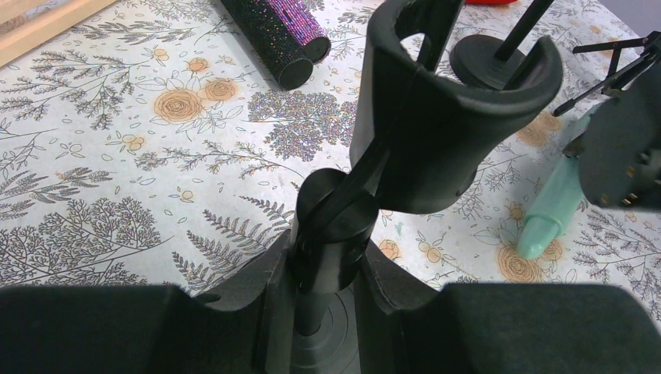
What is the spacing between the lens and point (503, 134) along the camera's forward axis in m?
0.07

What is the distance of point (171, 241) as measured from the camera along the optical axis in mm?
235

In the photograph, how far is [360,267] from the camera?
0.11 metres

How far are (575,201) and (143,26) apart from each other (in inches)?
17.20

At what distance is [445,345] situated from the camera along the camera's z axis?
3.9 cm

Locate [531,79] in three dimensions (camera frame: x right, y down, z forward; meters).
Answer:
(0.042, -0.023, 0.070)

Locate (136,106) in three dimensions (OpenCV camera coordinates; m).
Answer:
(-0.169, -0.073, 0.287)

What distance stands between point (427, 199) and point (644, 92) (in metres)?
0.13

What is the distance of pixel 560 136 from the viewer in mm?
381

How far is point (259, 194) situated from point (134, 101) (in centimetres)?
14.1

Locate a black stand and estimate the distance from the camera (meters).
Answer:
[330, 226], 0.091 meters

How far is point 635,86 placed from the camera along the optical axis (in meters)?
0.15

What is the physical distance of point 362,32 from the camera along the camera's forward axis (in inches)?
15.99

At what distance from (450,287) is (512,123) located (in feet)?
0.14

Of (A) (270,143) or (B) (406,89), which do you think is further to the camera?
(A) (270,143)

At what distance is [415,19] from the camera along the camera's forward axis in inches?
3.30

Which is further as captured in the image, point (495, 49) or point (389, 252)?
point (495, 49)
